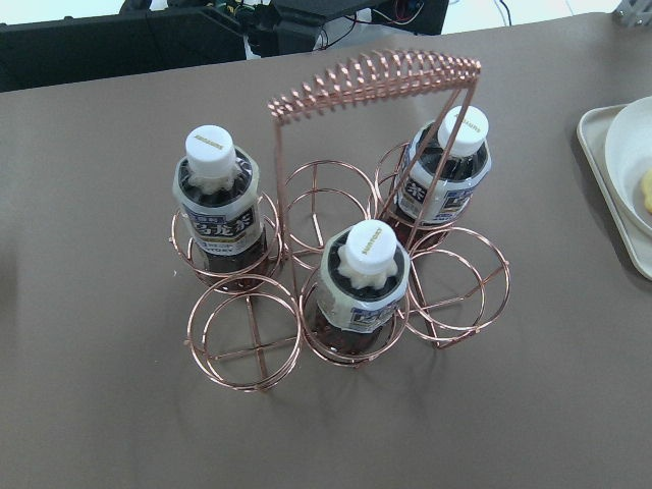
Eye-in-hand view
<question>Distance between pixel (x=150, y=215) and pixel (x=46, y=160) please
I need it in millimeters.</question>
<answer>135 millimeters.</answer>
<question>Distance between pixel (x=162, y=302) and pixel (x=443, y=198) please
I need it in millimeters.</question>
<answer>272 millimeters.</answer>
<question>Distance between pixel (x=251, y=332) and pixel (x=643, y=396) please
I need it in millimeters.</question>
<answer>346 millimeters.</answer>
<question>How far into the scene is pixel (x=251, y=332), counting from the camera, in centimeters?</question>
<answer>43.0 centimeters.</answer>
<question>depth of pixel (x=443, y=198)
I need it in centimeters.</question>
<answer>33.6 centimeters.</answer>
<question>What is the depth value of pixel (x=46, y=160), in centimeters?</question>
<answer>49.7 centimeters.</answer>
